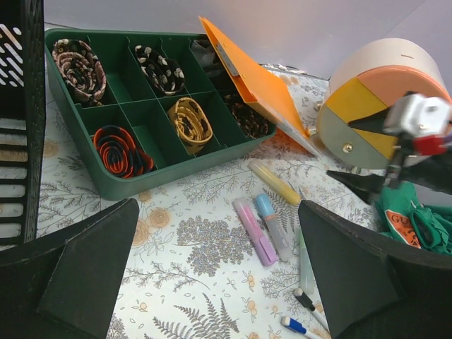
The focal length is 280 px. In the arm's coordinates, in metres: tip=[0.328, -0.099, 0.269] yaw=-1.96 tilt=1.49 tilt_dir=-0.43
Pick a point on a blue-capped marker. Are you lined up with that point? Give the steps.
Blue-capped marker: pixel (265, 210)
Going straight down, the gripper lands at: (120, 290)
Offset right in the image: about 0.209 m
Offset up in the image: about 0.149 m
Image right, in the arm's axes = (cos(yaw), sin(yaw)) = (cos(-1.96), sin(-1.96)) = (-0.379, -0.925)
Image up, in the arm's axes = (-sin(yaw), cos(yaw)) = (0.925, -0.379)
Move = offset right * image right + offset up * image up = 0.209 * (-0.379, -0.925) + 0.149 * (0.925, -0.379) = (0.059, -0.250) m
Target = tip + move = (0.328, -0.099) + (0.059, -0.250) = (0.387, -0.349) m
Length of the move = sqrt(0.059^2 + (-0.250)^2) = 0.257 m
Lined up (within 0.02 m)? 0.257 >= 0.02, so no
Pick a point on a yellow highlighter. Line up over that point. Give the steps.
Yellow highlighter: pixel (256, 166)
Going straight down, the gripper lands at: (120, 290)
Offset right in the image: about 0.196 m
Offset up in the image: about 0.234 m
Image right, in the arm's axes = (cos(yaw), sin(yaw)) = (cos(-1.96), sin(-1.96)) = (-0.379, -0.925)
Image up, in the arm's axes = (-sin(yaw), cos(yaw)) = (0.925, -0.379)
Move = offset right * image right + offset up * image up = 0.196 * (-0.379, -0.925) + 0.234 * (0.925, -0.379) = (0.142, -0.270) m
Target = tip + move = (0.328, -0.099) + (0.142, -0.270) = (0.470, -0.369) m
Length of the move = sqrt(0.142^2 + (-0.270)^2) = 0.305 m
Already lined up (within 0.02 m)? 0.305 >= 0.02, so no
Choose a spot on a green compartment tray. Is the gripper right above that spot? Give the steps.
Green compartment tray: pixel (135, 107)
Going straight down, the gripper lands at: (120, 290)
Offset right in the image: about -0.040 m (measured in the arm's xy plane; from this camera angle, the point appears right of the landing spot)
Offset up in the image: about 0.231 m
Image right, in the arm's axes = (cos(yaw), sin(yaw)) = (cos(-1.96), sin(-1.96)) = (-0.379, -0.925)
Image up, in the arm's axes = (-sin(yaw), cos(yaw)) = (0.925, -0.379)
Move = offset right * image right + offset up * image up = -0.040 * (-0.379, -0.925) + 0.231 * (0.925, -0.379) = (0.229, -0.051) m
Target = tip + move = (0.328, -0.099) + (0.229, -0.051) = (0.557, -0.150) m
Length of the move = sqrt(0.229^2 + (-0.051)^2) = 0.235 m
Lined up (within 0.02 m)? 0.235 >= 0.02, so no
